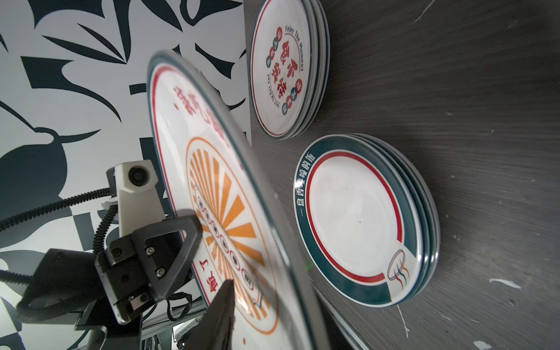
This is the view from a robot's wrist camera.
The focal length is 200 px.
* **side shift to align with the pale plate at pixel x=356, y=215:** right by 0.100 m
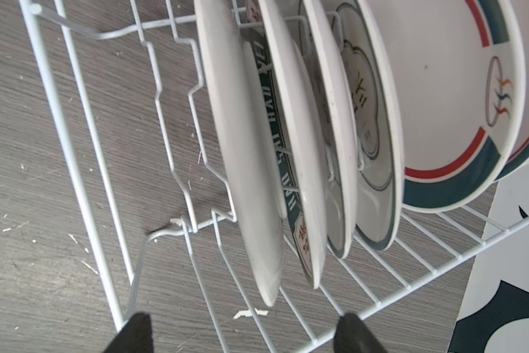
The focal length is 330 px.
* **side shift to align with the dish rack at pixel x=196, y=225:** left by 0.048 m
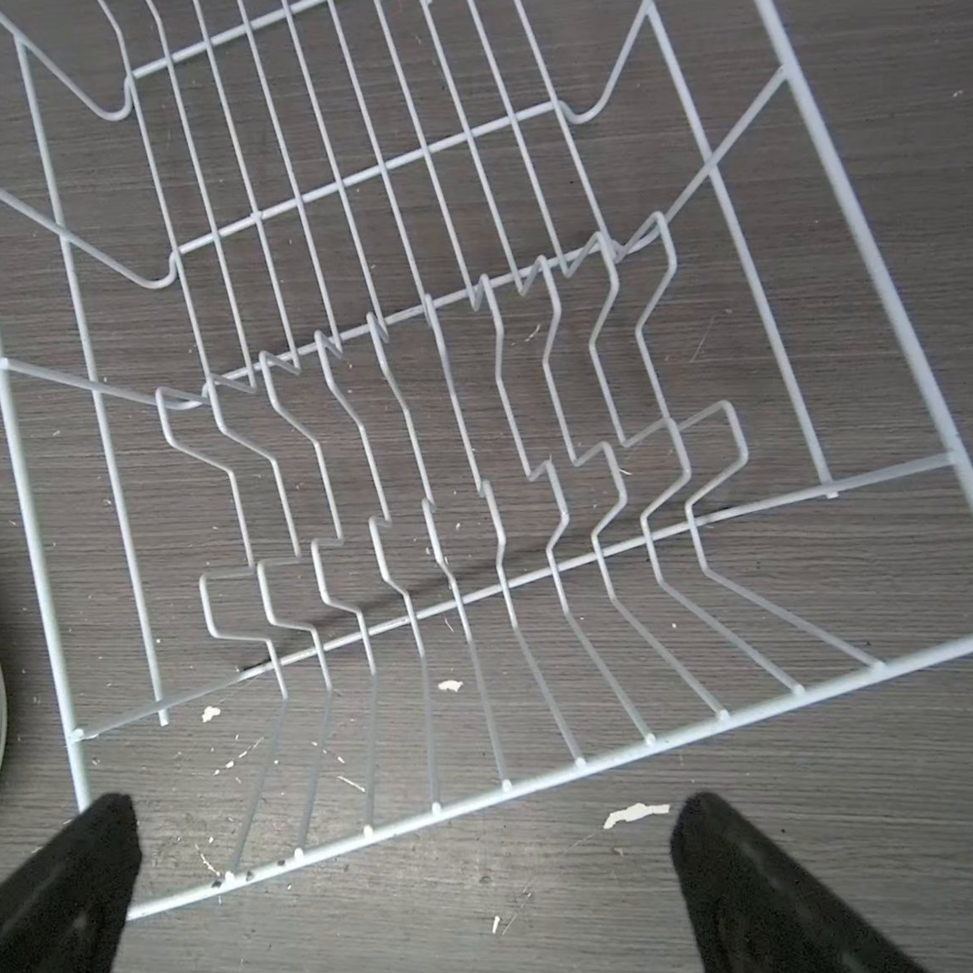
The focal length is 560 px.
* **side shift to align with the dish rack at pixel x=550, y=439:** right by 0.071 m
